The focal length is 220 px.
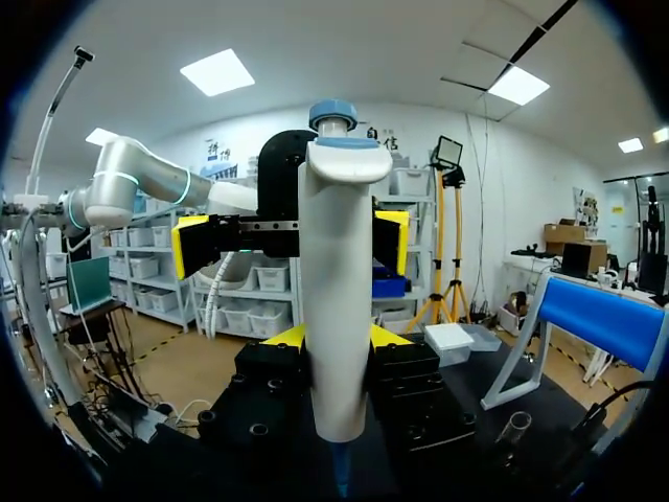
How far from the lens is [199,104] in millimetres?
1832

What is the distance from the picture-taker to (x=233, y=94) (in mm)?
1841

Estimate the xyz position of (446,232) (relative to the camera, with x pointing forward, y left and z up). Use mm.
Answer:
(2215, -1180, 128)

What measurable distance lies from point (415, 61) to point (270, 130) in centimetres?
178.8

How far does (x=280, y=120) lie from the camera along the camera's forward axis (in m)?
2.281

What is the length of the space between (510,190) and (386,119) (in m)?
1.850

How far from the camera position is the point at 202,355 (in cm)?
155.6

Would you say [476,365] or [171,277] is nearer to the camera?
[476,365]

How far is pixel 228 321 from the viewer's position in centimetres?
186.4

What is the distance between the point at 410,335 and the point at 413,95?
8.119ft

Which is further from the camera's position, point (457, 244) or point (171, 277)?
point (171, 277)

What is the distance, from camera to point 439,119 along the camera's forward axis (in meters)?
2.177

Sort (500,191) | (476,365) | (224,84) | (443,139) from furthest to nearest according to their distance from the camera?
(500,191)
(224,84)
(443,139)
(476,365)

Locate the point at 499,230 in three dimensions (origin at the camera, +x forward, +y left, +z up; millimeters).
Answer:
(2220, -1991, 171)

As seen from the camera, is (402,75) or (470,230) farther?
(470,230)

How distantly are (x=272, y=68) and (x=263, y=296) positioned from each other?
2167 millimetres

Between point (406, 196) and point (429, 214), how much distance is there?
427 mm

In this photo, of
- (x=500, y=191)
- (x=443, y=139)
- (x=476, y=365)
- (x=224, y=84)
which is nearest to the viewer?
(x=476, y=365)

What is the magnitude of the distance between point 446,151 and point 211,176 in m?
2.586

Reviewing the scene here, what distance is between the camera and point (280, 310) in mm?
1994

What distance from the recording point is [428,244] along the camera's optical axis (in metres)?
2.127

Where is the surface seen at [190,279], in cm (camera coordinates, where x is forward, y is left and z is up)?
(189.1, 153.4, -36.6)

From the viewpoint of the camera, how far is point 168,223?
2.301 meters
